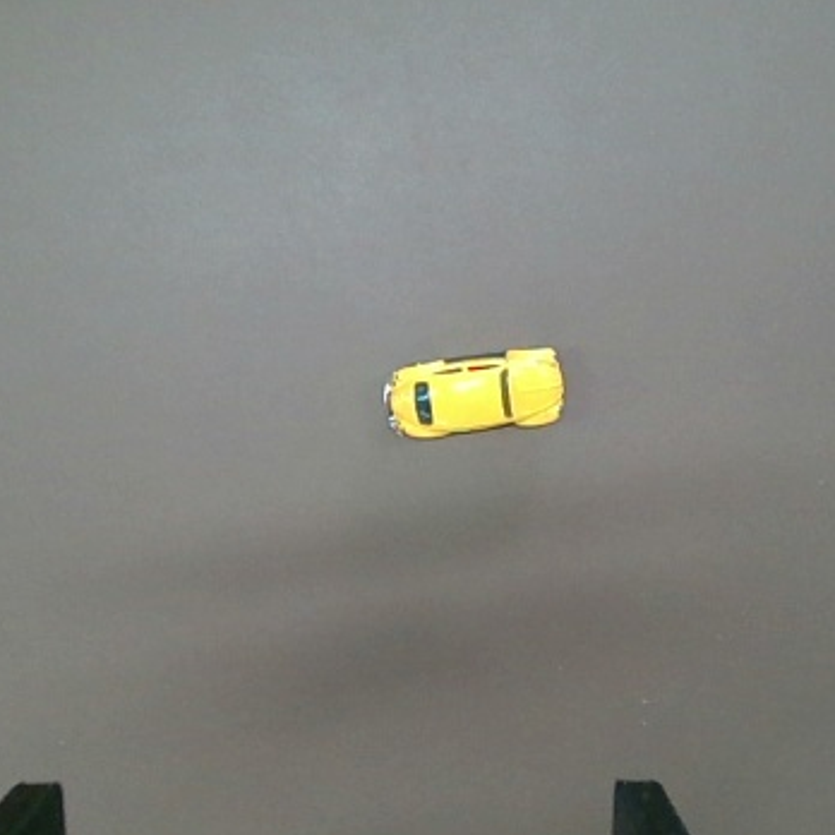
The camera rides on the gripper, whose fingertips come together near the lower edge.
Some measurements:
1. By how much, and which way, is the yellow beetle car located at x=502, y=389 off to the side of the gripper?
Right 7.1 centimeters.
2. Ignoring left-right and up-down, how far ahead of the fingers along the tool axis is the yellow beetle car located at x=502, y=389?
40.2 centimeters.
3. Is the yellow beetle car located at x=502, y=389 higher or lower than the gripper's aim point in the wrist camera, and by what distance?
Up 6.3 centimeters.
